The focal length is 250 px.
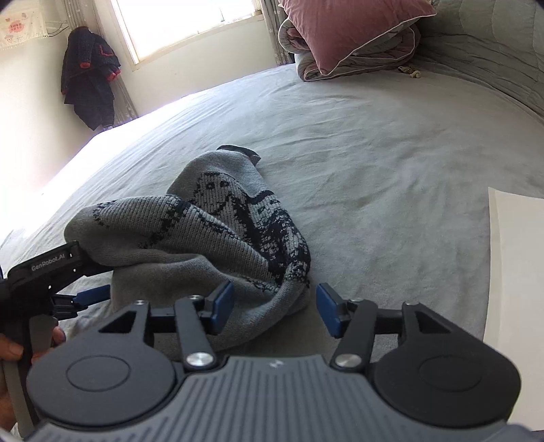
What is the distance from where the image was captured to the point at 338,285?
0.637 ft

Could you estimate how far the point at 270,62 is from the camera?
2.01 m

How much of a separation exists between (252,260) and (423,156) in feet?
0.91

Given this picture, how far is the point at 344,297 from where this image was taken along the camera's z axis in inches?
7.26

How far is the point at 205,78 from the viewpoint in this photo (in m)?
2.09

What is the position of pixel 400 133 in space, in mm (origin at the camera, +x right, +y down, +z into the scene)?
(200, -147, 350)

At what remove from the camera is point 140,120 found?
1.24 metres

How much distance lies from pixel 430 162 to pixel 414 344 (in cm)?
30.6

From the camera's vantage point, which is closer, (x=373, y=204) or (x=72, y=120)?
(x=373, y=204)

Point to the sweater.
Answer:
(218, 231)

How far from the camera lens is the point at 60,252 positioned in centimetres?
15.4

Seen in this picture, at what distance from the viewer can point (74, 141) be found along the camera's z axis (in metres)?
1.73

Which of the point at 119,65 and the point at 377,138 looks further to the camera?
the point at 119,65

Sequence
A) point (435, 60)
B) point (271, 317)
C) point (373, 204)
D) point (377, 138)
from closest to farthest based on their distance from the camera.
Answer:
1. point (271, 317)
2. point (373, 204)
3. point (377, 138)
4. point (435, 60)

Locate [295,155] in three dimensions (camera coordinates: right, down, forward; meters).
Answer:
(0.031, -0.107, 0.376)

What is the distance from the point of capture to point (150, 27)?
1739 mm

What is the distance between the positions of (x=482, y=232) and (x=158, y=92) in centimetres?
276.7

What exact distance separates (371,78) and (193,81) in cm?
207.5
